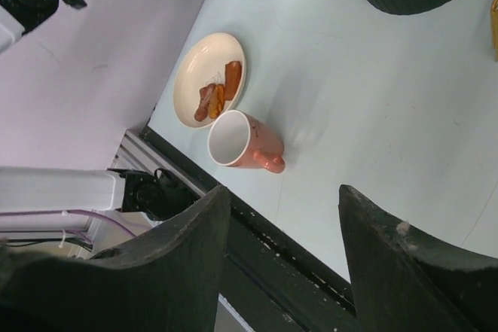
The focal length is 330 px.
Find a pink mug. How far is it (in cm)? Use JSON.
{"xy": [255, 144], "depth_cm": 44.7}
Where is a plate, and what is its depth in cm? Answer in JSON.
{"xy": [217, 50], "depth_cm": 65.8}
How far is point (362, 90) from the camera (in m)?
0.468
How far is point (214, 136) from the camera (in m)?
0.486
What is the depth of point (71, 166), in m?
0.751
